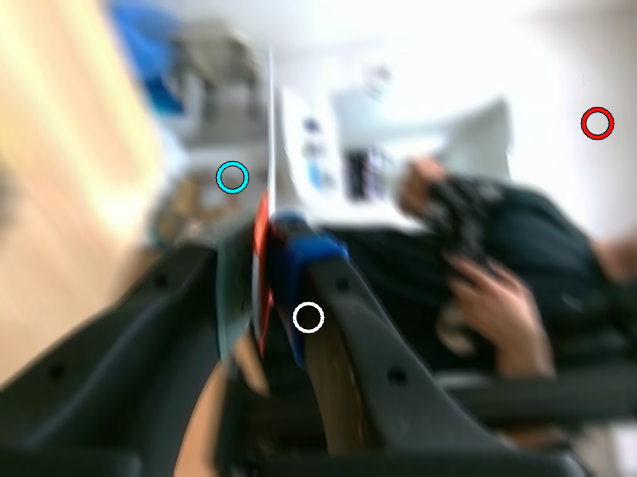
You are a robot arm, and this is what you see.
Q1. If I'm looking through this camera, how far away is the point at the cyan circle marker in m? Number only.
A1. 2.34

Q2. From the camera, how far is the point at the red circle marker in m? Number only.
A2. 2.18

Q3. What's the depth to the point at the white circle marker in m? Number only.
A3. 0.10

